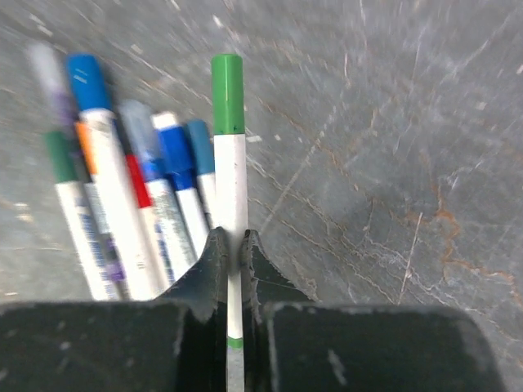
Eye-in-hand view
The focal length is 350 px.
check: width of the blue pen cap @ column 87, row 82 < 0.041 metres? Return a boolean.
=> True
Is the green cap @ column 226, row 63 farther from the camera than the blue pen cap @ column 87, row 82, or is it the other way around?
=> The blue pen cap
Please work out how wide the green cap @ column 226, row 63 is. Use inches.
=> 0.5 inches
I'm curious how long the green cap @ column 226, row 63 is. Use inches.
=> 1.2 inches
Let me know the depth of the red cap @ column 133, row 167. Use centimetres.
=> 19.2 centimetres
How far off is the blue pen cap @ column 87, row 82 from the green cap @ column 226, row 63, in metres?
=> 0.091 metres
